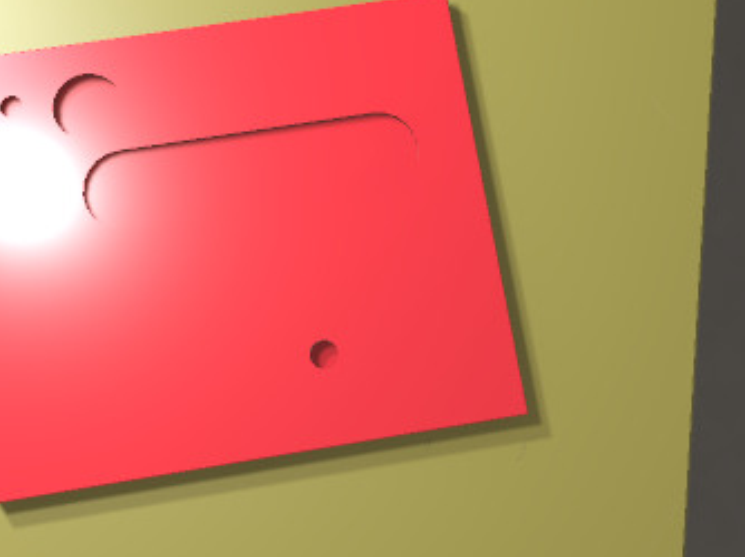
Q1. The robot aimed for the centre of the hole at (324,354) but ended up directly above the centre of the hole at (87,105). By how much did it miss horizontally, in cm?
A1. 14.9 centimetres.

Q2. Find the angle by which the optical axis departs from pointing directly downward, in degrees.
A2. 9°.

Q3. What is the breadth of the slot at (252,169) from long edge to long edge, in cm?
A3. 3.5 centimetres.

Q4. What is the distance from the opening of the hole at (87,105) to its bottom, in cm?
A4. 0.5 centimetres.

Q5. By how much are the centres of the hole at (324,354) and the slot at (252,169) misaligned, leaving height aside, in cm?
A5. 8.5 centimetres.

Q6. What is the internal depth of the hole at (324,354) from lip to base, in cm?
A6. 0.6 centimetres.

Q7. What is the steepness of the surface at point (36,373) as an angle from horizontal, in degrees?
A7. 0°.

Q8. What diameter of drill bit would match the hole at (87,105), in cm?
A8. 3.0 centimetres.

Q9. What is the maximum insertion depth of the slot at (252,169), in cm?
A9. 0.3 centimetres.

